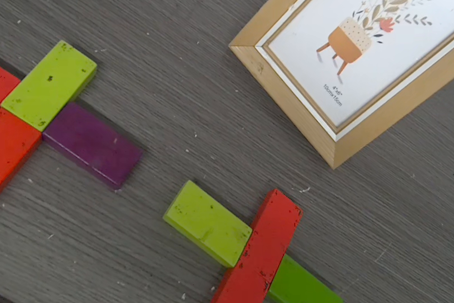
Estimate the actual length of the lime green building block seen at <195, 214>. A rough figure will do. 6cm
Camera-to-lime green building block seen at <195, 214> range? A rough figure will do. 26cm
